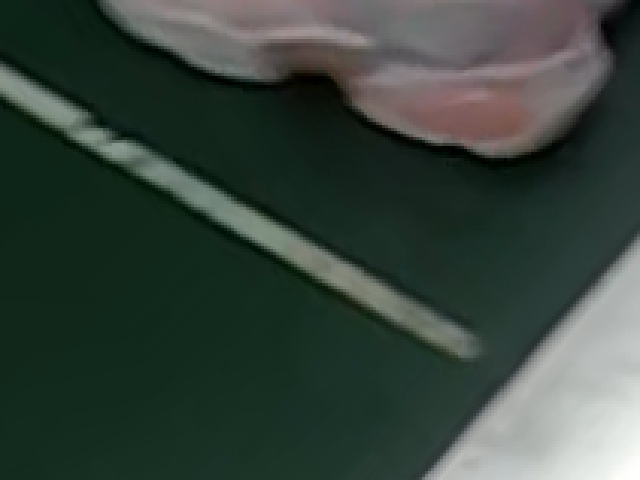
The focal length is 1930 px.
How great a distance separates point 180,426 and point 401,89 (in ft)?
0.471

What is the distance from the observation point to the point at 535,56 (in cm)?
66.6

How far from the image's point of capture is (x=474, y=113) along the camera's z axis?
2.230 ft

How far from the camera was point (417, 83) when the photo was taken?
683mm

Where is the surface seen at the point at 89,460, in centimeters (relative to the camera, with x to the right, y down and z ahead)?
(-7.8, 7.4, 65.4)

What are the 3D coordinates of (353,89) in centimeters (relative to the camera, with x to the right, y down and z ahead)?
(1.2, -5.5, 69.8)

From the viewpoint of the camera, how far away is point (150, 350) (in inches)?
26.08

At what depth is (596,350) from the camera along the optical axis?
0.587 m

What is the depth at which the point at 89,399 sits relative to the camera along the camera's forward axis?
2.175 feet

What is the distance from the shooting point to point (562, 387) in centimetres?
57.8

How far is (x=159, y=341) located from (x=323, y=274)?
6.2cm

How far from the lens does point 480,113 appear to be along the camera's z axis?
0.679 metres

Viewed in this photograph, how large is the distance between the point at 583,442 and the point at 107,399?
17.8cm

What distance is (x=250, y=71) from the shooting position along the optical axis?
71.0cm

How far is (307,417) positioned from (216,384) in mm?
33

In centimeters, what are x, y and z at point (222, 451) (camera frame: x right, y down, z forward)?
(-3.2, 7.0, 64.2)
